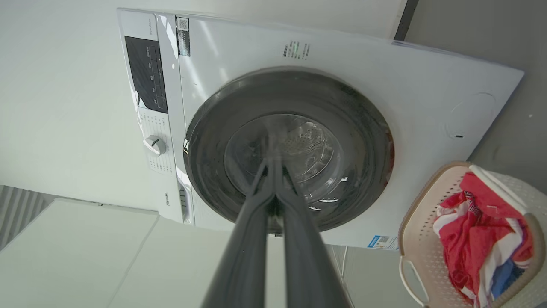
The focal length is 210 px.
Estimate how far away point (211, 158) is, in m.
0.512
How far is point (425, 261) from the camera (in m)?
0.531
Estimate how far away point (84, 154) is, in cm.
125.5
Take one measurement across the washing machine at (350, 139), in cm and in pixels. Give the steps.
Real span ≈ 80.9 cm
Edge pixels: (136, 113), (470, 154)
Span in pixels = √((470 − 136)² + (154 − 113)²) = 337 px
